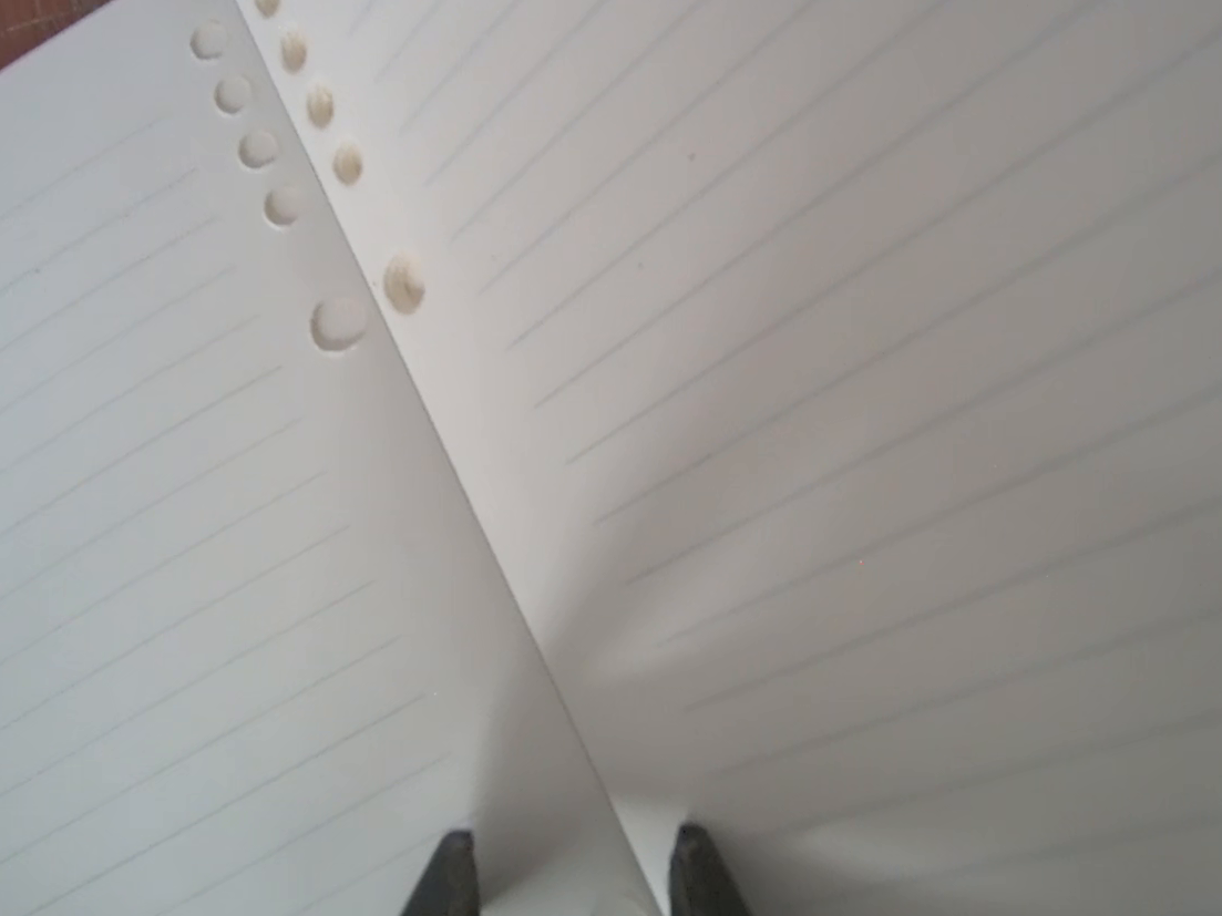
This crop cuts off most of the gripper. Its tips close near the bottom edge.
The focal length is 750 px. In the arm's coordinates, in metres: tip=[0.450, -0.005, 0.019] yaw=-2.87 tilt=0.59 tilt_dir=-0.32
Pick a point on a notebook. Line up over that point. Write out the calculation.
Notebook: at (833, 329)
Spot straight below the gripper: (616, 854)
Offset right in the image ≈ 0.025 m
Offset up in the image ≈ 0.065 m
Image right, in the arm's axes = (cos(yaw), sin(yaw)) = (cos(-2.87), sin(-2.87)) = (-0.963, -0.268)
Image up, in the arm's axes = (-sin(yaw), cos(yaw)) = (0.268, -0.963)
Move = offset right × image right + offset up × image up = 0.025 × (-0.963, -0.268) + 0.065 × (0.268, -0.963) = (-0.007, -0.069) m
Goal = tip + move = (0.450, -0.005) + (-0.007, -0.069) = (0.443, -0.074) m
Length of the move = √((-0.007)² + (-0.069)²) = 0.069 m
Lined up before moving (within 0.02 m)? 0.069 ≥ 0.02, so no
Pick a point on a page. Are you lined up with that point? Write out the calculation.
Page: at (94, 670)
Spot straight below the gripper: (616, 854)
Offset right in the image ≈ -0.078 m
Offset up in the image ≈ 0.015 m
Image right, in the arm's axes = (cos(yaw), sin(yaw)) = (cos(-2.87), sin(-2.87)) = (-0.963, -0.268)
Image up, in the arm's axes = (-sin(yaw), cos(yaw)) = (0.268, -0.963)
Move = offset right × image right + offset up × image up = -0.078 × (-0.963, -0.268) + 0.015 × (0.268, -0.963) = (0.079, 0.006) m
Goal = tip + move = (0.450, -0.005) + (0.079, 0.006) = (0.529, 0.001) m
Length of the move = √(0.079² + 0.006²) = 0.079 m
Lined up (within 0.02 m)? 0.079 ≥ 0.02, so no
